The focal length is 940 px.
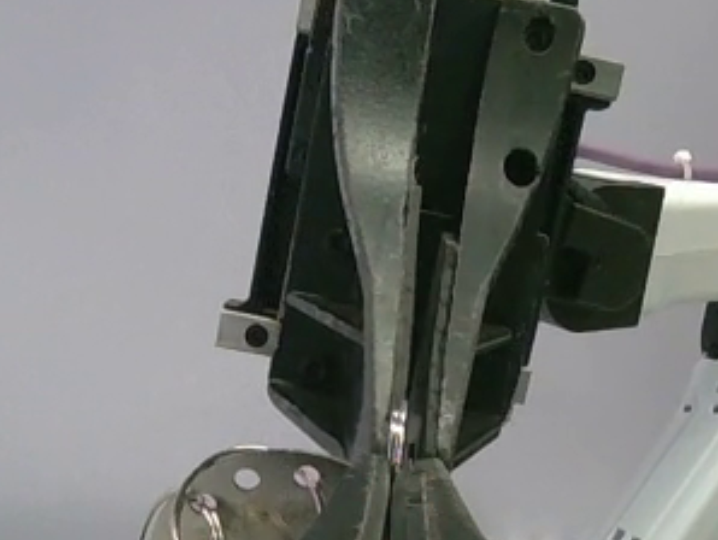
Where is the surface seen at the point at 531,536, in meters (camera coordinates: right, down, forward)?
(0.155, 0.238, 0.815)

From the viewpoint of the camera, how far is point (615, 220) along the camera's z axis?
0.327 m

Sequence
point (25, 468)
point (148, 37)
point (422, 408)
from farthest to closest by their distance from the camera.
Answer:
point (25, 468) → point (148, 37) → point (422, 408)

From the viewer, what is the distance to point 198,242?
30.26 inches

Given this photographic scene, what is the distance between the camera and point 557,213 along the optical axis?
0.234m

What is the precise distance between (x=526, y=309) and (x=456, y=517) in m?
0.120

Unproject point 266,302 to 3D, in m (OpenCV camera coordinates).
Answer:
(-0.023, 0.009, 0.239)

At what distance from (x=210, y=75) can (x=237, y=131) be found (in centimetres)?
4.5

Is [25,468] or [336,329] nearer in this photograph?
[336,329]

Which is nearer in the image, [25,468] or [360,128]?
[360,128]

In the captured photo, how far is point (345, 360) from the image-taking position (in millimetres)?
210

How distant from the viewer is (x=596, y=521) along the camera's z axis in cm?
80.3

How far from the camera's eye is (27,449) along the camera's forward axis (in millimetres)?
848

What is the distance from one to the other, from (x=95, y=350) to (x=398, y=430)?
0.697 meters

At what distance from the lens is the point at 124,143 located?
2.469 ft

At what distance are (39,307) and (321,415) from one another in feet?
2.146

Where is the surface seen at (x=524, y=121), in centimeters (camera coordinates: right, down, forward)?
(3.6, -3.1, 20.4)

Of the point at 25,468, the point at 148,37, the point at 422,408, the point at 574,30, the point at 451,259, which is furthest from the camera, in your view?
the point at 25,468

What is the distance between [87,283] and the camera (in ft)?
2.600

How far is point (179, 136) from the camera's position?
0.745 metres

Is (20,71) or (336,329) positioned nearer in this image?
(336,329)

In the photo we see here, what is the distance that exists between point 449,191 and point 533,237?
3.6cm

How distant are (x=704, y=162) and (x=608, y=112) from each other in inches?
3.22
